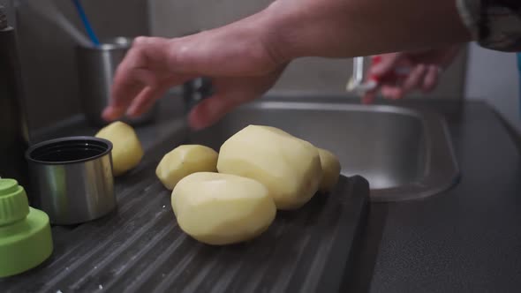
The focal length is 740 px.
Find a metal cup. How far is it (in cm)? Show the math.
Location: (71, 178)
Endpoints: (42, 142), (101, 215)
Size in the image = √((101 - 42)² + (215 - 142)²) = 94 px
Actual size ≈ 7.9 cm
Depth = focal length × actual size / size in the image = 740 × 7.9 / 94 = 62.2 cm
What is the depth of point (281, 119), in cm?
107.6
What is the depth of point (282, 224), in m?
0.62
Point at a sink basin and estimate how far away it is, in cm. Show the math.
Location: (359, 143)
Endpoints: (192, 132), (455, 164)
Size in the image = √((455 - 192)² + (164 - 132)²) = 265 px
Actual size ≈ 36.5 cm
Depth = focal length × actual size / size in the image = 740 × 36.5 / 265 = 101.9 cm
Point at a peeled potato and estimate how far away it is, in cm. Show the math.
Location: (274, 163)
Endpoints: (226, 140), (318, 184)
Size in the image = √((318 - 226)² + (184 - 140)²) = 102 px
Actual size ≈ 8.5 cm
Depth = focal length × actual size / size in the image = 740 × 8.5 / 102 = 61.7 cm
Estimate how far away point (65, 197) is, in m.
0.62
